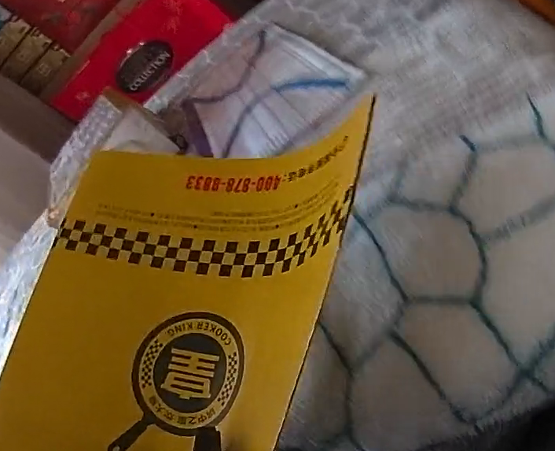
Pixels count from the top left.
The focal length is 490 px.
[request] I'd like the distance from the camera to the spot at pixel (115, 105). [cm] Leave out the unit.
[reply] 32
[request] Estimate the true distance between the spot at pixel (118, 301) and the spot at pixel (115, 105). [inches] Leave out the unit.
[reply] 8
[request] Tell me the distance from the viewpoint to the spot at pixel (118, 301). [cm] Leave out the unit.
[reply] 15
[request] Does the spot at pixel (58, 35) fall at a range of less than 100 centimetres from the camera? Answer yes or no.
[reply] Yes.
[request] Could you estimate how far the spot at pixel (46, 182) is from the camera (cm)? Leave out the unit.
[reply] 77
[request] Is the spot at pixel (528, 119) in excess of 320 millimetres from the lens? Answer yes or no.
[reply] No.
